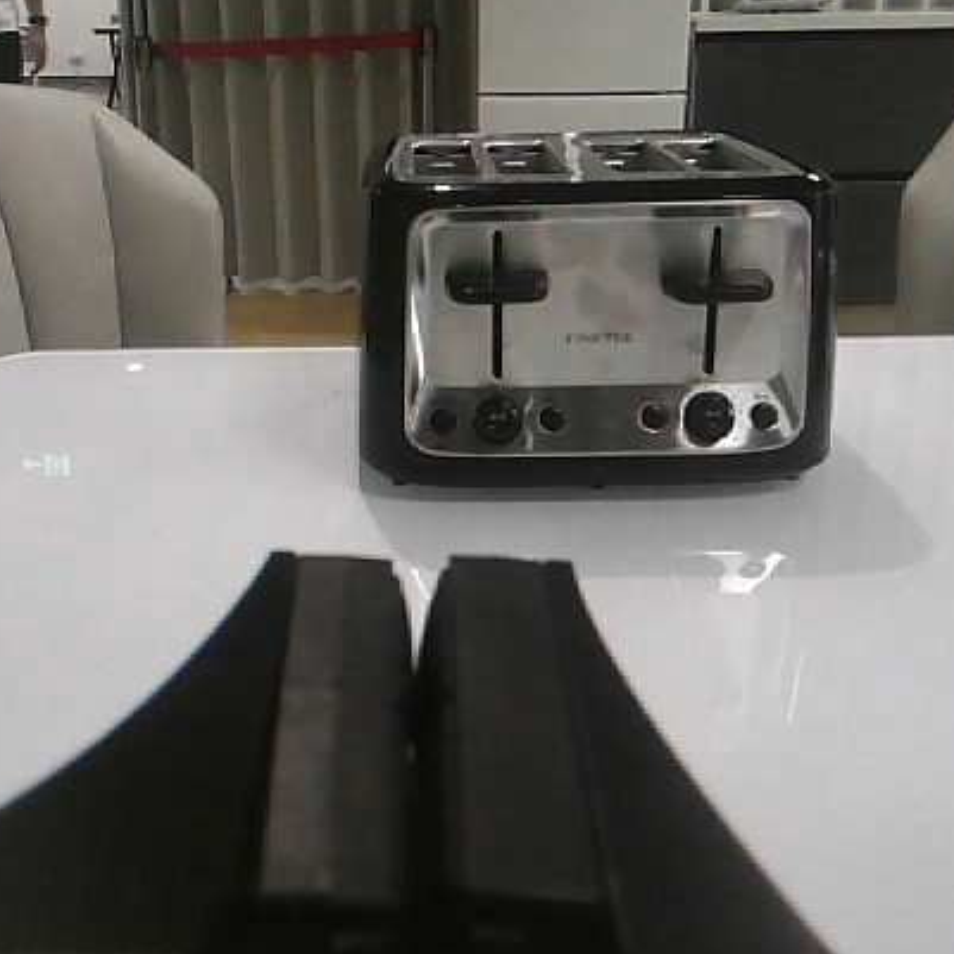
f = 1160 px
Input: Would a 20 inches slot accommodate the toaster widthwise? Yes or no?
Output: Yes.
